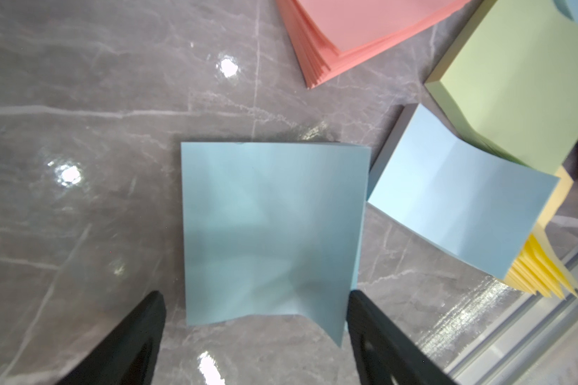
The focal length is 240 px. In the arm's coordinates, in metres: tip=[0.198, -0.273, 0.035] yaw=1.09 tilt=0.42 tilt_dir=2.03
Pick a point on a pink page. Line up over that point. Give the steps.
Pink page: at (362, 0)
Going straight down, the gripper lands at: (249, 282)
Gap right in the image ≈ 0.041 m
Gap up in the image ≈ 0.109 m
Image right, in the arm's axes = (cos(yaw), sin(yaw)) = (cos(1.09), sin(1.09)) = (0.462, 0.887)
Image up, in the arm's axes = (-sin(yaw), cos(yaw)) = (-0.887, 0.462)
Move = gap right × image right + gap up × image up = 0.041 × (0.462, 0.887) + 0.109 × (-0.887, 0.462) = (-0.078, 0.087) m
Target = tip + move = (0.198, -0.273) + (-0.078, 0.087) = (0.120, -0.186) m
Length of the move = √((-0.078)² + 0.087²) = 0.117 m
Lined up to begin with (within 0.02 m)? 0.117 ≥ 0.02, so no
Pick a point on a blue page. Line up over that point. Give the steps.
Blue page: at (275, 200)
Going straight down, the gripper lands at: (249, 282)
Gap right in the image ≈ 0.011 m
Gap up in the image ≈ 0.036 m
Image right, in the arm's axes = (cos(yaw), sin(yaw)) = (cos(1.09), sin(1.09)) = (0.462, 0.887)
Image up, in the arm's axes = (-sin(yaw), cos(yaw)) = (-0.887, 0.462)
Move = gap right × image right + gap up × image up = 0.011 × (0.462, 0.887) + 0.036 × (-0.887, 0.462) = (-0.027, 0.026) m
Target = tip + move = (0.198, -0.273) + (-0.027, 0.026) = (0.171, -0.247) m
Length of the move = √((-0.027)² + 0.026²) = 0.037 m
Lined up to begin with (within 0.02 m)? 0.037 ≥ 0.02, so no
